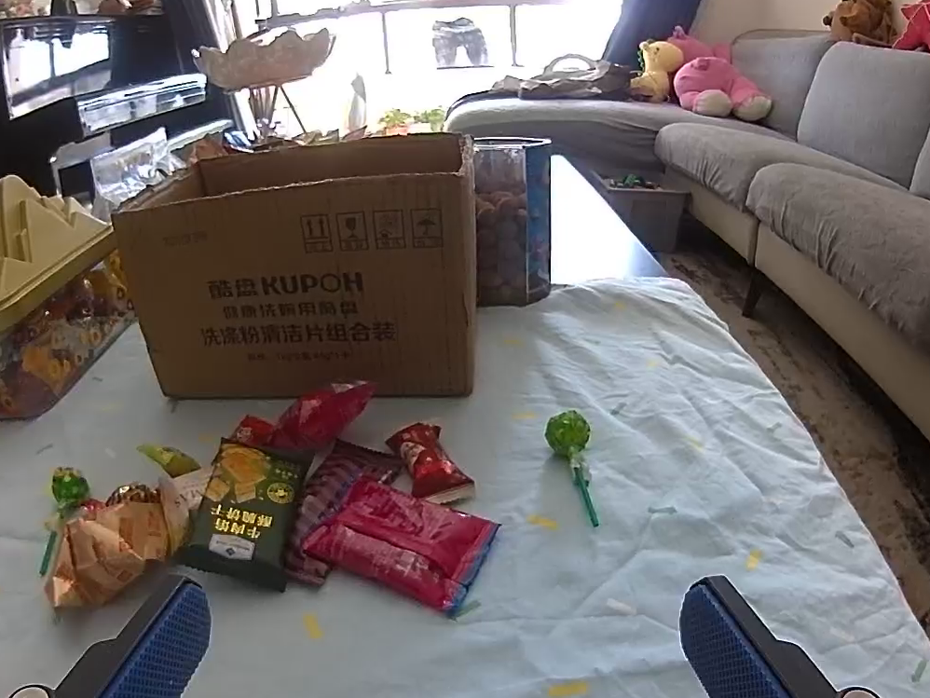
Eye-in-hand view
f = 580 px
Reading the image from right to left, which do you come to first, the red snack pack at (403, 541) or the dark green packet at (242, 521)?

the red snack pack

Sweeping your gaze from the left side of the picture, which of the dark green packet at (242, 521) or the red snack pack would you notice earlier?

the dark green packet

